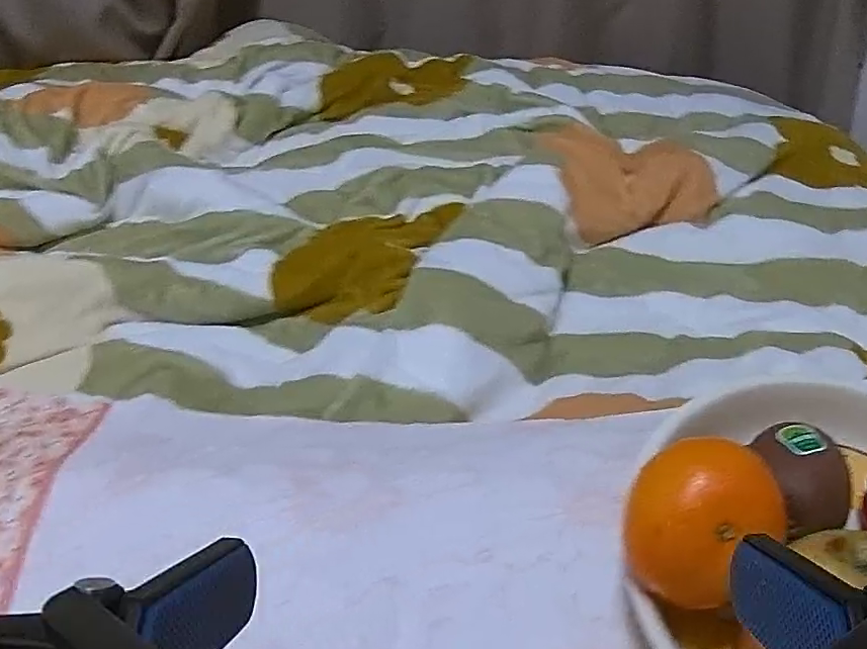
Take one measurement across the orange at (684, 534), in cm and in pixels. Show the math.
Real size ≈ 5.9 cm
Edge pixels: (639, 584), (756, 456)
Size in pixels = √((756 - 639)² + (584 - 456)²) = 173 px
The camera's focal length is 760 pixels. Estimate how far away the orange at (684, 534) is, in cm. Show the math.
Distance from the camera = focal length · real size / size in pixels = 760 · 5.9 / 173 = 25.9 cm
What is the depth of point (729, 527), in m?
0.233
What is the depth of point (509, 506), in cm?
32.1
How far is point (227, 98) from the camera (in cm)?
96.7
